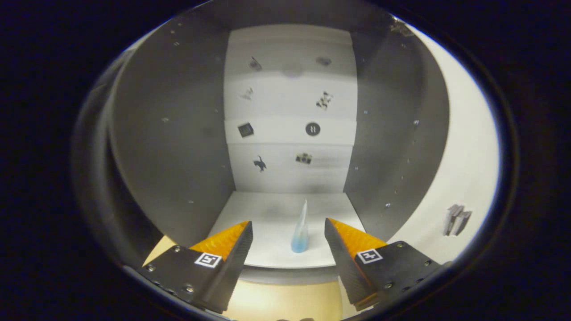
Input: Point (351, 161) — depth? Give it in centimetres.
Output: around 40.0cm
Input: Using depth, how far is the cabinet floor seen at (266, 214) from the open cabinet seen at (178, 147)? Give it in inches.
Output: around 10.2in
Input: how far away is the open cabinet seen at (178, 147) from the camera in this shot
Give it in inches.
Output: around 7.3in
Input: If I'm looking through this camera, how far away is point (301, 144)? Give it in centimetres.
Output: around 40.4cm
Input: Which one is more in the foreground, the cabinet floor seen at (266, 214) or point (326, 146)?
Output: the cabinet floor seen at (266, 214)
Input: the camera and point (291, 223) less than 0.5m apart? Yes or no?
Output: yes
